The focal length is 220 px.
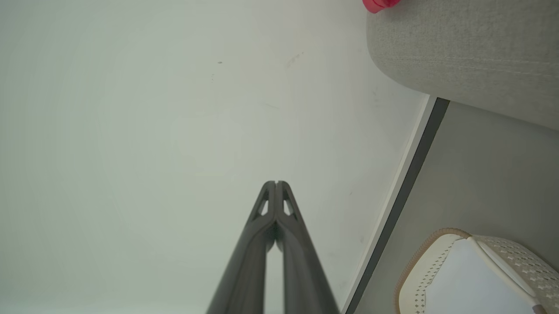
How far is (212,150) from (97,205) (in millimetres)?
402

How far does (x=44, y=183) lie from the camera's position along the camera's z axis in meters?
0.577

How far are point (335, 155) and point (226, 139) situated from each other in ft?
1.013

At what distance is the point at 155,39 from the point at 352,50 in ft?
1.444

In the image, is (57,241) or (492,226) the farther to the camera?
(57,241)

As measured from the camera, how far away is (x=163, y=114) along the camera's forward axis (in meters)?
0.528

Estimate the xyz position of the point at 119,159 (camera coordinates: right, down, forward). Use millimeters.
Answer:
(-430, -35, 570)

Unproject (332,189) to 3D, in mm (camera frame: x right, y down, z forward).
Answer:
(176, 54, 668)

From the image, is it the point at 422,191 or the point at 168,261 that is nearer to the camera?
the point at 422,191

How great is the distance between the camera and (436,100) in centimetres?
54.5

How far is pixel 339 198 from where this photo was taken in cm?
68.4

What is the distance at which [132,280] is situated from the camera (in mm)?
796

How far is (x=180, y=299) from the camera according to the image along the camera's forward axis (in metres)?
0.874

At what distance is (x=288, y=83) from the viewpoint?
20.21 inches

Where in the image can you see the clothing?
[377, 5]

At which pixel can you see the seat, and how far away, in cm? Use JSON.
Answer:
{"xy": [471, 48], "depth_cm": 17.2}

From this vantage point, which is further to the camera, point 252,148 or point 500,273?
point 252,148

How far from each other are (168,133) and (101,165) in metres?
0.217

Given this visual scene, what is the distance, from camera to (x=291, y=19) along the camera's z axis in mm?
452
